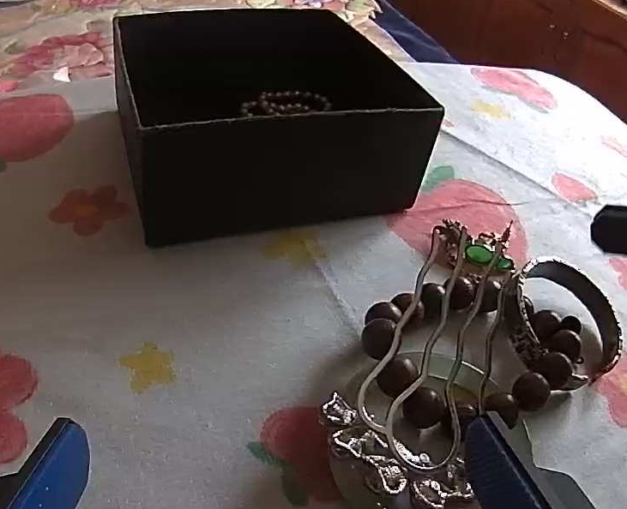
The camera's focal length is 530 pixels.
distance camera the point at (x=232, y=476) 14.6 cm
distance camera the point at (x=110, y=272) 19.6 cm
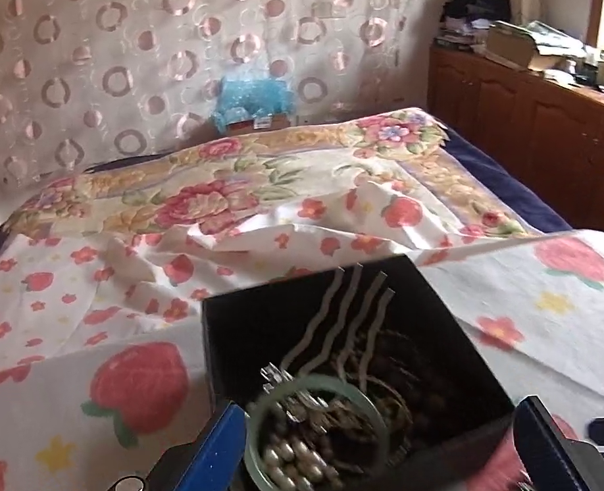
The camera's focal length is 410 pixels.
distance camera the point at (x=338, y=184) 105.1 cm
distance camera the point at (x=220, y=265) 78.6 cm
